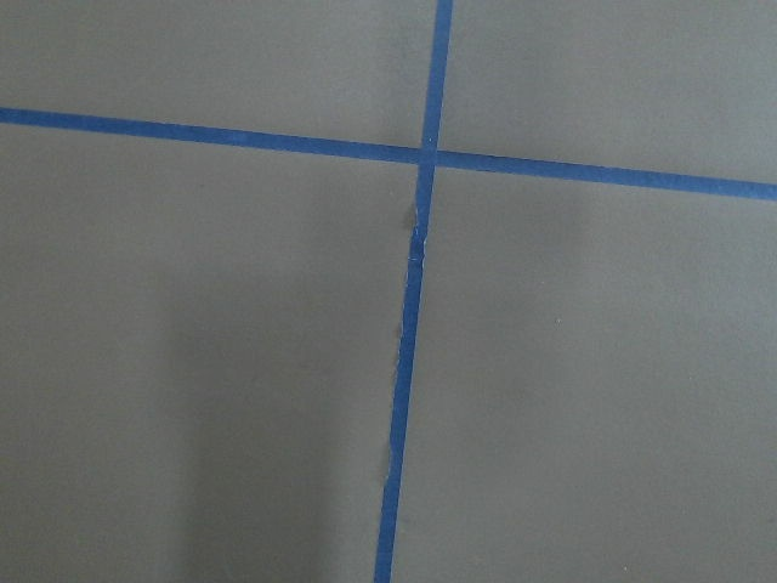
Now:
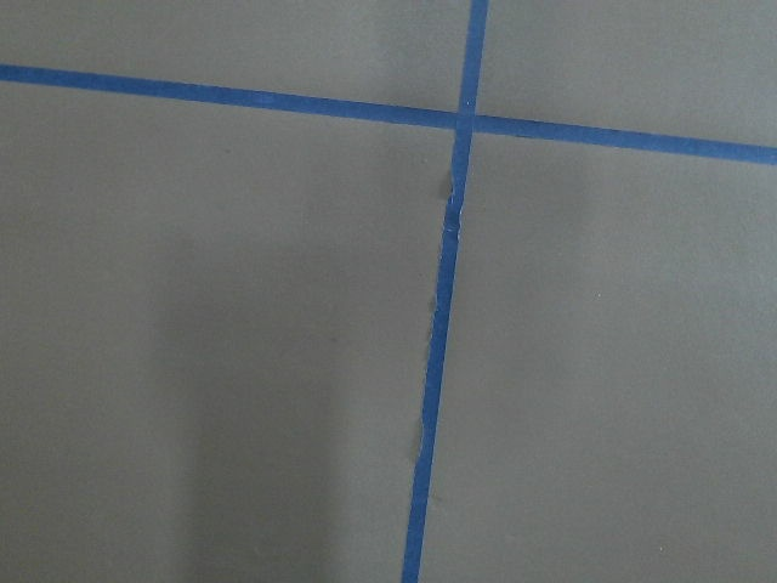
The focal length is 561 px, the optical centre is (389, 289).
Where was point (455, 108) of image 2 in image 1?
[418, 144]
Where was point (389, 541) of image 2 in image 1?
[358, 563]
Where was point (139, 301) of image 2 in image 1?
[116, 331]
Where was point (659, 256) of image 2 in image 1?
[615, 283]
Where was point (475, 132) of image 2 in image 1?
[437, 167]
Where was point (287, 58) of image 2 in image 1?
[258, 99]
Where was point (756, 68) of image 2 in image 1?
[703, 104]
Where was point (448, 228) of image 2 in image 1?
[413, 258]
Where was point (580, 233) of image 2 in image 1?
[539, 262]
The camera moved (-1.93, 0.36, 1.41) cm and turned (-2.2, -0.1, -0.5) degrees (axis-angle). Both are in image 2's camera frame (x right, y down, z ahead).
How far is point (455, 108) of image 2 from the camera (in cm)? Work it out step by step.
Match in image 1: (418, 144)
Lens distortion: small
Corrected for the turn = (418, 144) rotated by (2.2, 0.1, 0.5) degrees = (421, 121)
Shift in x = 421 - 455 = -34 px
Pixels from centre = 421 - 389 = 32 px
Depth = (focal length * move right - pixels from centre * move ahead) / shift = (561 * (-1.93) - 32 * 1.41) / (-34) = (-1082.73 - 45.12) / (-34) = -1127.85 / (-34) = 33.2 cm
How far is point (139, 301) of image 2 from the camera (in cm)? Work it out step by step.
Match in image 1: (116, 331)
Lens distortion: small
Corrected for the turn = (116, 331) rotated by (2.2, 0.1, 0.5) degrees = (118, 307)
Shift in x = 118 - 139 = -21 px
Pixels from centre = 118 - 389 = -271 px
Depth = (focal length * move right - pixels from centre * move ahead) / shift = (561 * (-1.93) - (-271) * 1.41) / (-21) = (-1082.73 - (-382.11)) / (-21) = -700.62 / (-21) = 33.4 cm
